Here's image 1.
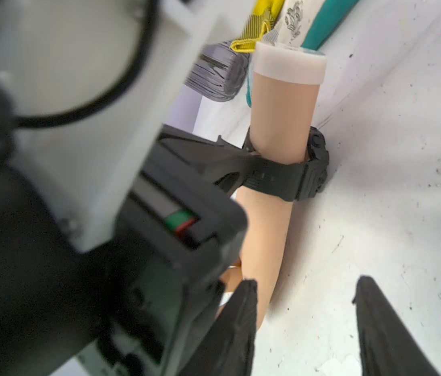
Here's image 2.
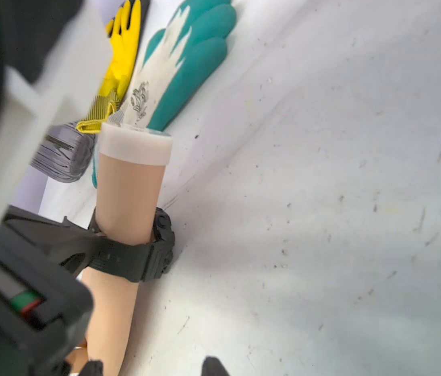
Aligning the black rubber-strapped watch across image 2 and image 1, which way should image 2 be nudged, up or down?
Up
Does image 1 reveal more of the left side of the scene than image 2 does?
Yes
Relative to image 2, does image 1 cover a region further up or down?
Down
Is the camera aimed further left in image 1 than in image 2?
Yes
